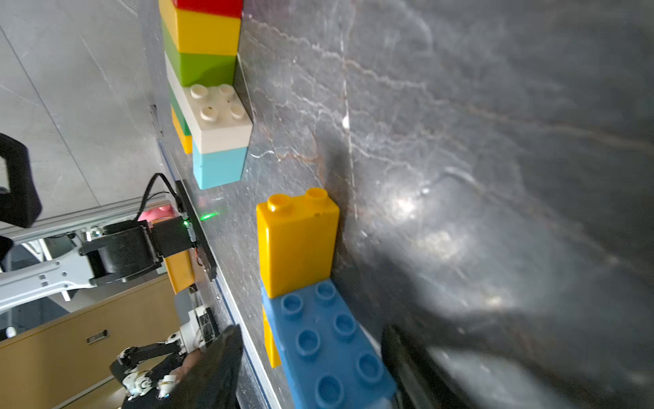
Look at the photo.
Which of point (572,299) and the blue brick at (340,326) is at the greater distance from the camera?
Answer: blue brick at (340,326)
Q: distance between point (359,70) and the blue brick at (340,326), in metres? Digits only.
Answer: 0.09
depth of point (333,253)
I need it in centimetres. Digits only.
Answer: 11
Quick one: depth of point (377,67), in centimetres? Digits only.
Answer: 7
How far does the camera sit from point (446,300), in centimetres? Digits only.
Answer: 7
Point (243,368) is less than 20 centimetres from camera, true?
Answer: nope
